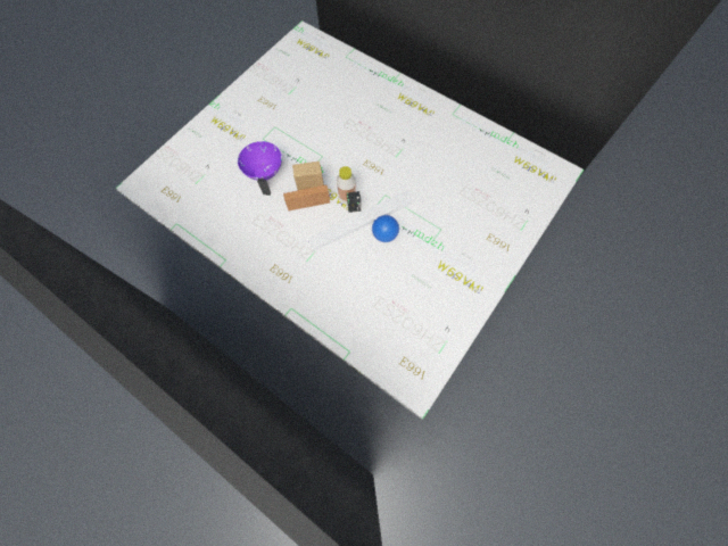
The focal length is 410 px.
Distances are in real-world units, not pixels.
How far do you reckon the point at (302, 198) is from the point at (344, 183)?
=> About 4 inches.
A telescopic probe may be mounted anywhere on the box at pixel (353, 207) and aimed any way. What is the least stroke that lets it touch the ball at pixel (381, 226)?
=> About 2 inches.
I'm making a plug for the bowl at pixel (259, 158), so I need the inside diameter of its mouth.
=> About 4 inches.
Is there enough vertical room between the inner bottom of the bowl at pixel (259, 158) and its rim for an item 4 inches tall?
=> No.
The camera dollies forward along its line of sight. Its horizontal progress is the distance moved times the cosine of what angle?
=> About 68 degrees.
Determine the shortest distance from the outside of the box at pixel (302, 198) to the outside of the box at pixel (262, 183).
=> About 2 inches.
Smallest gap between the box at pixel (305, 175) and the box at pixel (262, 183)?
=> About 3 inches.
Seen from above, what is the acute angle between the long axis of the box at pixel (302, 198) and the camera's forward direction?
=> About 79 degrees.
